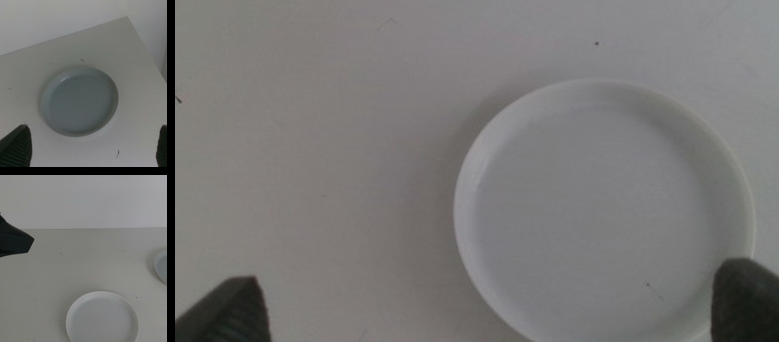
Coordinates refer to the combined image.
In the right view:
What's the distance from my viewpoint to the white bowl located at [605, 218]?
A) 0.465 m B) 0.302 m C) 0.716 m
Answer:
A
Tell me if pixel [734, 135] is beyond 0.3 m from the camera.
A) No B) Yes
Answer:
B
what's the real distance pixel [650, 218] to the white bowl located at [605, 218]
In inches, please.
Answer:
1.1 in.
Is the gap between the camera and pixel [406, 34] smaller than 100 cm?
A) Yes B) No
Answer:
A
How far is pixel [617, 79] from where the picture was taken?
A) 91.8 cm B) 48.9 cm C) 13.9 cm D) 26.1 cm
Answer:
B
